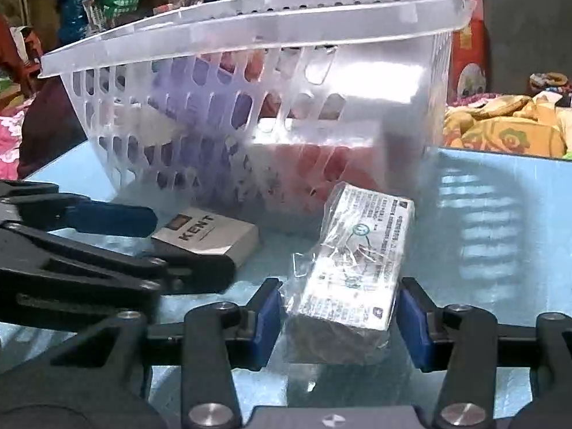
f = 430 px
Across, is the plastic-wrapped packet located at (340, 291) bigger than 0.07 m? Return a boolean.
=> False
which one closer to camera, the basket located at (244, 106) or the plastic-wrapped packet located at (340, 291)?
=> The plastic-wrapped packet
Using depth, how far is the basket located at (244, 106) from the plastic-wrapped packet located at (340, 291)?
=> 13 cm
